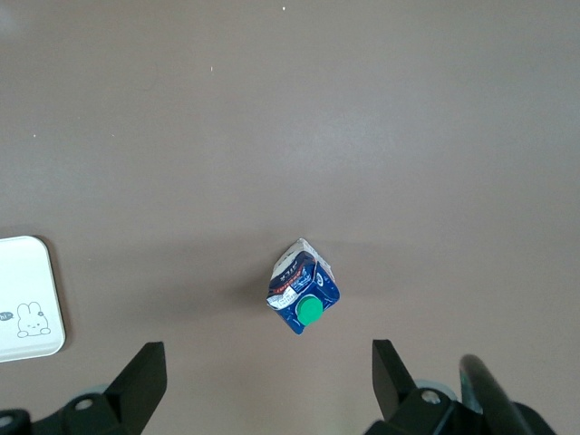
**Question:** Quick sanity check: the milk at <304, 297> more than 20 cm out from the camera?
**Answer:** Yes.

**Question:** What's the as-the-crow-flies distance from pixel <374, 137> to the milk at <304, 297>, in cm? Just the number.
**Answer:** 32

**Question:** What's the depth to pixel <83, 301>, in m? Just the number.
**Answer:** 0.63

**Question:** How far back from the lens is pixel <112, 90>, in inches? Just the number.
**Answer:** 23

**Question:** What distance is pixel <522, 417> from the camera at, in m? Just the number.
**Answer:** 0.09

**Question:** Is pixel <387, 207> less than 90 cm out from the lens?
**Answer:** Yes.

